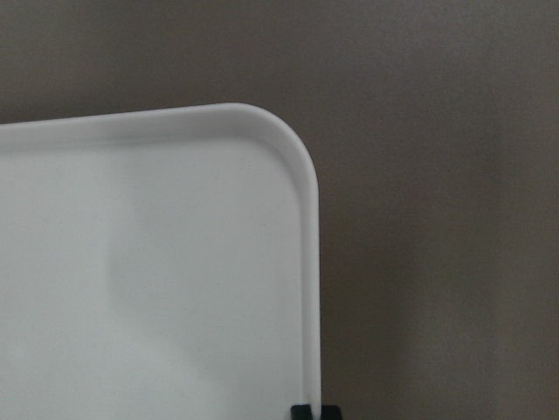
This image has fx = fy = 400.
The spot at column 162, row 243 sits 22.3cm from the camera.
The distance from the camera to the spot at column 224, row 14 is 22.5cm.
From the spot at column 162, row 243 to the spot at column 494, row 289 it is 17.6cm.
